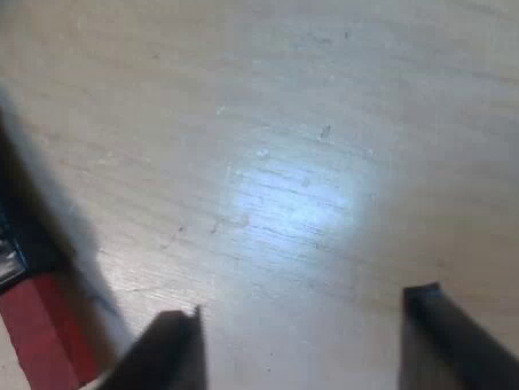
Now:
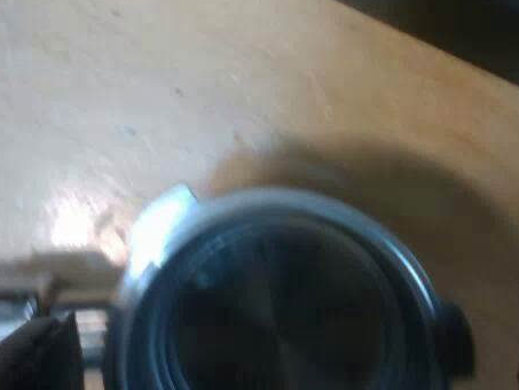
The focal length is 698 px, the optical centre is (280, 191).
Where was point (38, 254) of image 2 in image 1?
out of view
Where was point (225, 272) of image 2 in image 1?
out of view
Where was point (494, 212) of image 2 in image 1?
out of view
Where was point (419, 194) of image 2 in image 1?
out of view
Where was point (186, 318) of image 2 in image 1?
out of view
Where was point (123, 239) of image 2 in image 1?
out of view
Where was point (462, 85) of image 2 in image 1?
out of view
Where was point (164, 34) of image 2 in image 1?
out of view
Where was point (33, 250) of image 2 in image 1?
out of view
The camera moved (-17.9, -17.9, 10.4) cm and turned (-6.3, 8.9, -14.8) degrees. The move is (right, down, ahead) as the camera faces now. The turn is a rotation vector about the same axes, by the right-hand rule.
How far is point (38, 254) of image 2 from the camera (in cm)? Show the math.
Match in image 1: out of view, so can't triangulate
Depth ≈ 16.4 cm
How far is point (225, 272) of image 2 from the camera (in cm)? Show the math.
Match in image 1: out of view, so can't triangulate
Depth ≈ 13.1 cm
